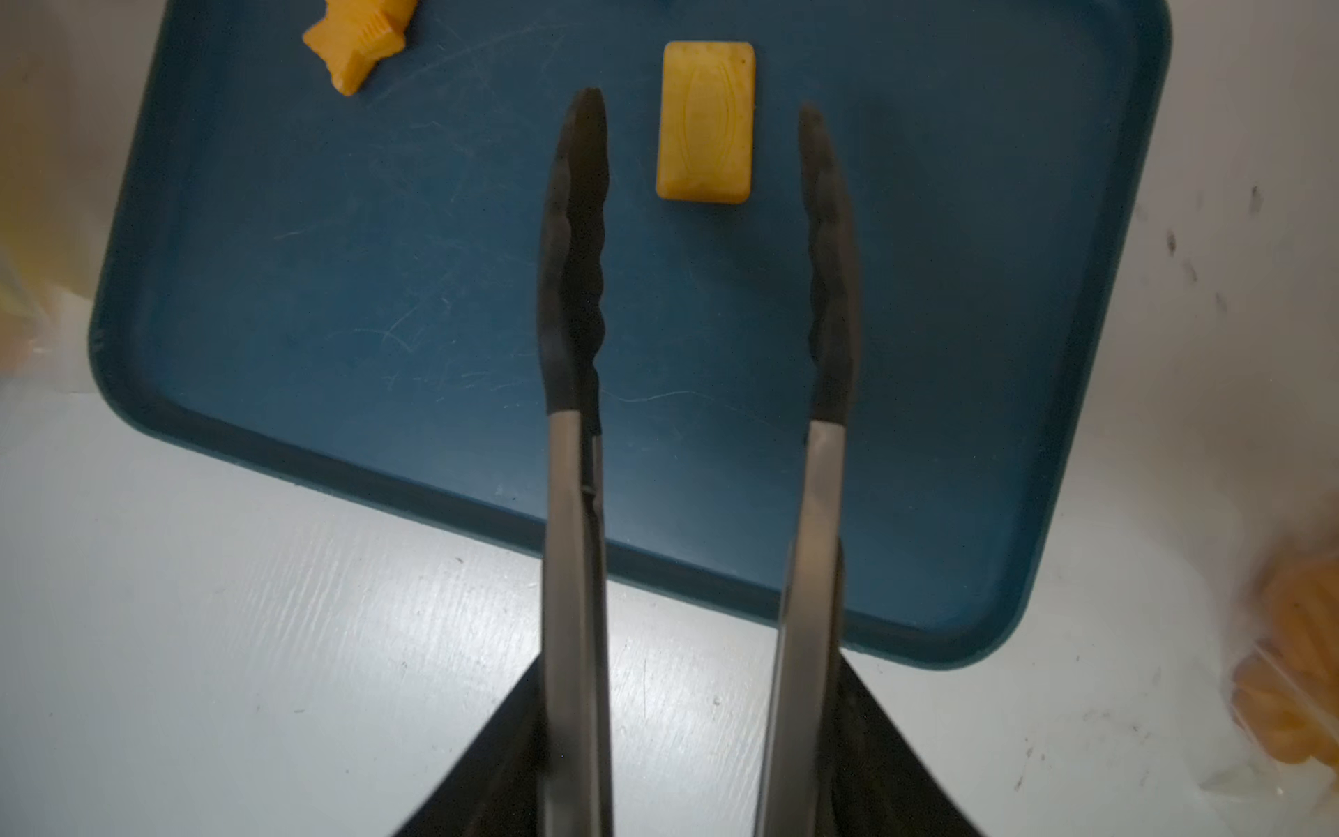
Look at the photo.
Question: What would you say the width of the yellow rectangular embossed cookie at (704, 169) is (cm)? Reply in plain English.
Answer: The physical width of the yellow rectangular embossed cookie at (704, 169) comes out to 3.6 centimeters.

Question: Range to the blue tray (cm)? Reply in plain English.
Answer: The blue tray lies at roughly 19.1 centimeters from the camera.

Question: What's the range from the camera to the yellow rectangular embossed cookie at (704, 169) (cm)? Reply in plain English.
Answer: The yellow rectangular embossed cookie at (704, 169) sits 18.2 centimeters from the camera.

